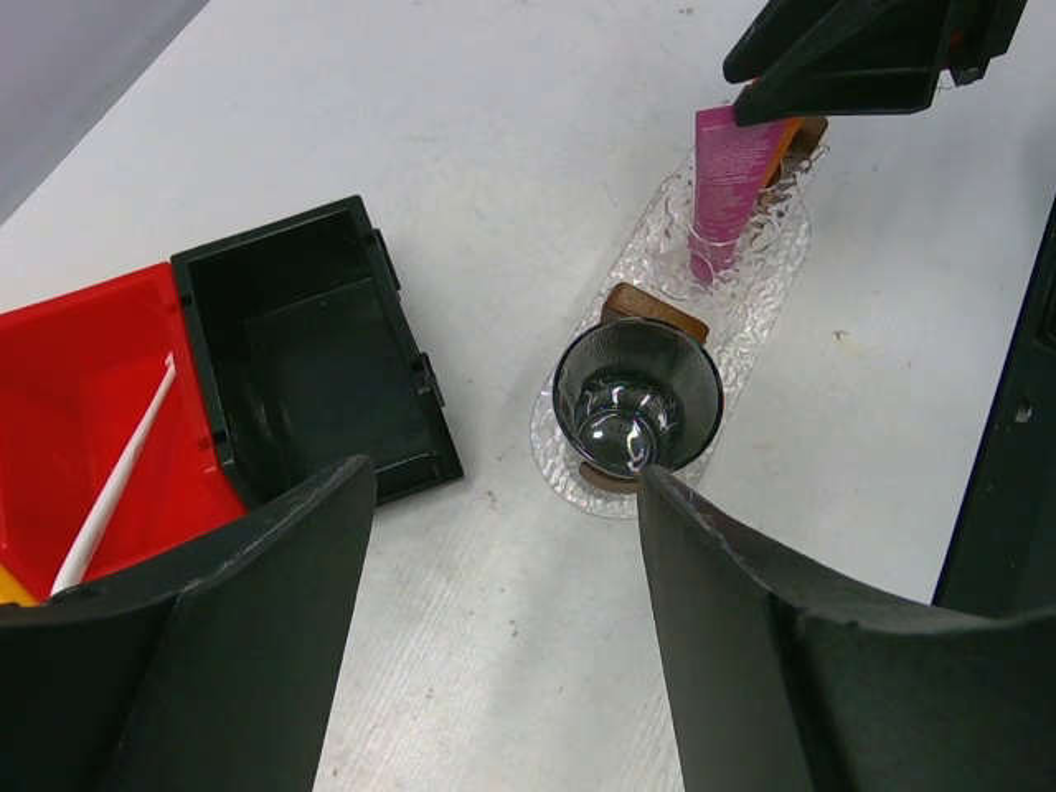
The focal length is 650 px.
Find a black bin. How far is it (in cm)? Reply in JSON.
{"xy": [315, 355], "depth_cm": 44.6}
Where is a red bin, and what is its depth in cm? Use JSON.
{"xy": [83, 396], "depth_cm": 43.3}
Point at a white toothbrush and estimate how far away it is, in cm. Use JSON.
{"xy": [117, 476], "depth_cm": 37.8}
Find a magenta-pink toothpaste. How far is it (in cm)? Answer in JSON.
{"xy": [731, 174], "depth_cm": 34.1}
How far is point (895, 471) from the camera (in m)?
0.414
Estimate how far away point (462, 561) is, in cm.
40.0
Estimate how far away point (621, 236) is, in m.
0.475
